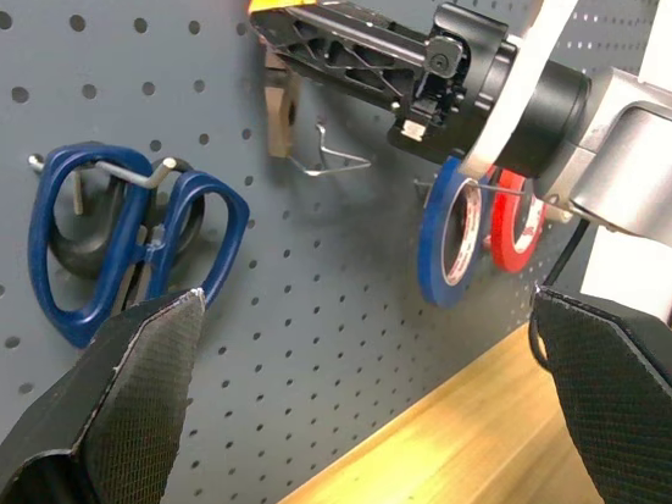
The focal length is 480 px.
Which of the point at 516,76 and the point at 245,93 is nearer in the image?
the point at 516,76

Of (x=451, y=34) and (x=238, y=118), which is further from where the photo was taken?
(x=238, y=118)

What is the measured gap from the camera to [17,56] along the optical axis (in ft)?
0.561

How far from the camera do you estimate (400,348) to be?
0.434 meters

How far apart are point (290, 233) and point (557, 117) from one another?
0.513 feet

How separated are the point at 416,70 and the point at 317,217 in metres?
0.133

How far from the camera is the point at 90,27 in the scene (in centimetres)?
18.5

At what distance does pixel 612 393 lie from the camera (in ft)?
0.252

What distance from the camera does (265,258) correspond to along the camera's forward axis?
282 mm

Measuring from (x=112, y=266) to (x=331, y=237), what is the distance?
0.518 ft

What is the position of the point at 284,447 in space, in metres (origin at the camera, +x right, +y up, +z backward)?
(-0.040, -0.152, -0.368)

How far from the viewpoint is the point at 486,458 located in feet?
1.299

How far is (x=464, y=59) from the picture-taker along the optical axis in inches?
7.21

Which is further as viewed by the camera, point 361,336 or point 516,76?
point 361,336

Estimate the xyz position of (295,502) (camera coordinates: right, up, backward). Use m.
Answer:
(-0.029, -0.180, -0.339)

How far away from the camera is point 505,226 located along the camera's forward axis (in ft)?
1.310

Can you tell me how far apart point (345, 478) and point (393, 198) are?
0.215 meters
